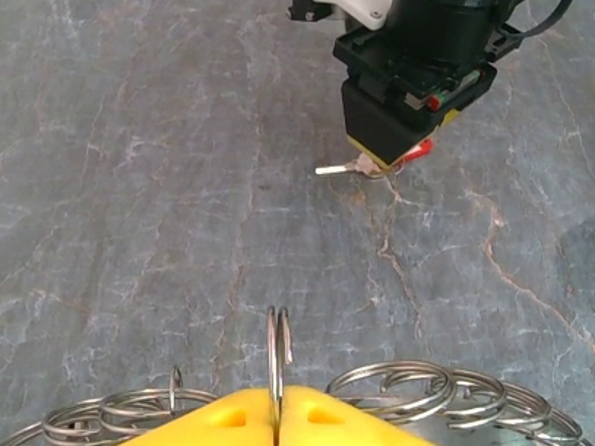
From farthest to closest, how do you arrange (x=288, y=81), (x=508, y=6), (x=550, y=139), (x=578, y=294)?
(x=288, y=81)
(x=550, y=139)
(x=578, y=294)
(x=508, y=6)

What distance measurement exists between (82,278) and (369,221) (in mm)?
182

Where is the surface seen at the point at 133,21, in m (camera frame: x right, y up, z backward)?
(-0.150, 0.185, -0.513)

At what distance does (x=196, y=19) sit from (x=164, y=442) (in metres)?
0.501

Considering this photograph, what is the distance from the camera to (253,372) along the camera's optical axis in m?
0.308

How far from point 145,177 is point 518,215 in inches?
9.90

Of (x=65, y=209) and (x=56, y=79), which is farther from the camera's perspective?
(x=56, y=79)

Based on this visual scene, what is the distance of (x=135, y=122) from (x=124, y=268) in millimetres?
134

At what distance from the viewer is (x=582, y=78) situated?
484mm

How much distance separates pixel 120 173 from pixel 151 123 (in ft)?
0.177

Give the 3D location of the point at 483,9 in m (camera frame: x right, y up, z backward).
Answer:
(0.087, 0.101, -0.271)

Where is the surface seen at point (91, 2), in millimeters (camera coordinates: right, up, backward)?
(-197, 211, -531)

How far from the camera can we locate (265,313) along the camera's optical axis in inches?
13.01

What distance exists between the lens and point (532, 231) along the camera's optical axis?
0.378 meters

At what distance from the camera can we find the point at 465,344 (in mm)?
325

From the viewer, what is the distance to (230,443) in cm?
7.3

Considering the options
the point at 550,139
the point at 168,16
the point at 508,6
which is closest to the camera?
the point at 508,6

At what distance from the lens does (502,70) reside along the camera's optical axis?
0.486 metres

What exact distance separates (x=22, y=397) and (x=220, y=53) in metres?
0.315

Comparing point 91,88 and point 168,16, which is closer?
point 91,88

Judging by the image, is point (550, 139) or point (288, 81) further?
point (288, 81)

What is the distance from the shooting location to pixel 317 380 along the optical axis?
1.005ft

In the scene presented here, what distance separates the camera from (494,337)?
1.078 ft
